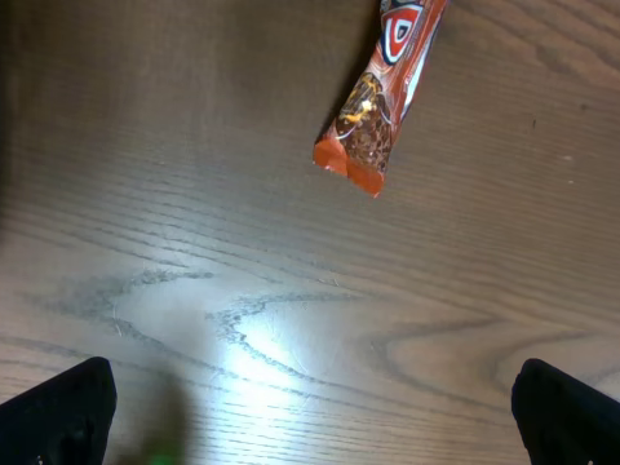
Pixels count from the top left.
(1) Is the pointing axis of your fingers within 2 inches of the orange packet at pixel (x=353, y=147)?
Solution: yep
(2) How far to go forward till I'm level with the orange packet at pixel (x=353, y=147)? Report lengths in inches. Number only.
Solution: 7.0
